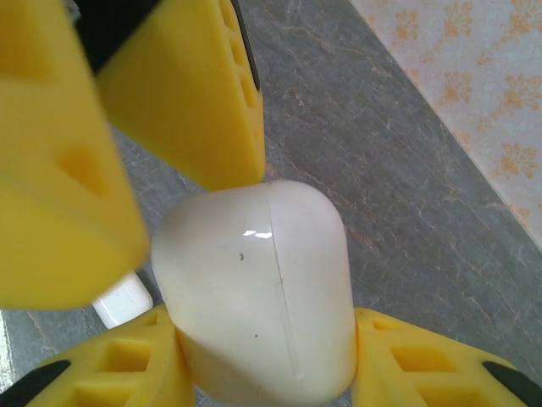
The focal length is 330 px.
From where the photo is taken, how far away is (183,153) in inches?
3.88

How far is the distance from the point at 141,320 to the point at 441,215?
0.449 m

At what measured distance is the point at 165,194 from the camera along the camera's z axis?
0.374 m

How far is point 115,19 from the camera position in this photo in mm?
75

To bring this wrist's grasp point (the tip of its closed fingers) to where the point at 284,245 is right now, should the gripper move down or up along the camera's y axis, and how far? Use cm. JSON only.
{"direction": "up", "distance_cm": 2.6}

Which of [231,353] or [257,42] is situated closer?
[231,353]

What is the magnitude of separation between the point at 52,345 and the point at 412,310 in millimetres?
366

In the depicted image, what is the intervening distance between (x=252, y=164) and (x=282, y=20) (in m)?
0.541

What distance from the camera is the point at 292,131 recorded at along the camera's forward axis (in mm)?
454

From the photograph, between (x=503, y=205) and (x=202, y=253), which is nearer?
(x=202, y=253)

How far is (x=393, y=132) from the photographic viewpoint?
1.622 feet

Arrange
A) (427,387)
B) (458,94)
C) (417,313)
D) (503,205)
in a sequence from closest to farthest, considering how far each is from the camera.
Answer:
1. (427,387)
2. (417,313)
3. (503,205)
4. (458,94)

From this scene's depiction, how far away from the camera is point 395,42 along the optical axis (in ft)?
1.937

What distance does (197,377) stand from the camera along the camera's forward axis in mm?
72

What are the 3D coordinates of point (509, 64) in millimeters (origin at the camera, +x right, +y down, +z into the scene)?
(320, -185, 446)

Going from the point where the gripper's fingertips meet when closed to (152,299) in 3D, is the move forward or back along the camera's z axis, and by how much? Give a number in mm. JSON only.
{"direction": "forward", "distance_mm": 230}

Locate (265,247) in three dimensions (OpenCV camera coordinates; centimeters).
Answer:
(-0.2, 0.9, 6.7)

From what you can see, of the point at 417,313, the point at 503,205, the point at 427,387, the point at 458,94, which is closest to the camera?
the point at 427,387

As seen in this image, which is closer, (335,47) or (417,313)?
(417,313)

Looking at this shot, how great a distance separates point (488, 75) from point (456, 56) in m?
0.058

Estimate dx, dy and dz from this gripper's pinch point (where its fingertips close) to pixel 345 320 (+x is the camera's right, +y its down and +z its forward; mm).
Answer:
(17, -6, -14)

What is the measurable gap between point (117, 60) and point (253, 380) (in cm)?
8.3

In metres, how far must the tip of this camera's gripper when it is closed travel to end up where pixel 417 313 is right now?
0.342

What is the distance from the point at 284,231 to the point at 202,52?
0.169ft

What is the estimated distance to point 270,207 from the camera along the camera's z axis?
0.224 ft

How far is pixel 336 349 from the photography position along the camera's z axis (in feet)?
0.239

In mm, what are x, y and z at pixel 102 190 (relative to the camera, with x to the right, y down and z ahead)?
(-20, -1, 39)
